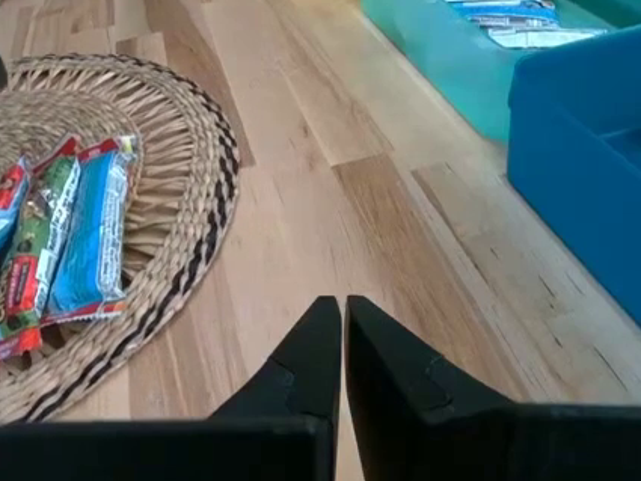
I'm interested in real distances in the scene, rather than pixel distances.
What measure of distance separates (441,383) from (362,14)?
46.1 centimetres

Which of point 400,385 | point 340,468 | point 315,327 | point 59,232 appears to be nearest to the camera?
point 400,385

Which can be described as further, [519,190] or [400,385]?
[519,190]

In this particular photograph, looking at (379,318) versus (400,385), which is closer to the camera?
(400,385)

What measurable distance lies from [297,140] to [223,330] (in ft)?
0.498

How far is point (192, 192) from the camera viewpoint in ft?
0.975

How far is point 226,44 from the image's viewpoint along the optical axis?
443mm

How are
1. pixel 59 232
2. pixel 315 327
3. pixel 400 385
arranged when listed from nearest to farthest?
pixel 400 385, pixel 315 327, pixel 59 232

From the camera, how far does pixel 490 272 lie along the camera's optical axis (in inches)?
10.12

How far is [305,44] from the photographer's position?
43.4 centimetres

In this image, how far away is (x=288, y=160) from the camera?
0.325 meters

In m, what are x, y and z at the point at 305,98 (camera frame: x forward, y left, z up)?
(0.375, 0.012, 0.106)

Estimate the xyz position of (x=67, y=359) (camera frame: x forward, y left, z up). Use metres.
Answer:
(0.224, 0.116, -0.055)

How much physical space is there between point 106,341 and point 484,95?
253 mm

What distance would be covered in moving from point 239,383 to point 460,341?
0.100m

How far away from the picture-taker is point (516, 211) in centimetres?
28.5

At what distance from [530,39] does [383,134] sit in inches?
5.64

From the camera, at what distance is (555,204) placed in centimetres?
26.6

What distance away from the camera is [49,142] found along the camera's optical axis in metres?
0.342

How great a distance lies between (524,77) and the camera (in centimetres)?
26.0

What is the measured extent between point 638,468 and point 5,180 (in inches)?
12.02

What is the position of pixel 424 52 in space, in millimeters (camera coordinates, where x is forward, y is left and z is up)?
(370, -75, 137)

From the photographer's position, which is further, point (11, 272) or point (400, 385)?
point (11, 272)
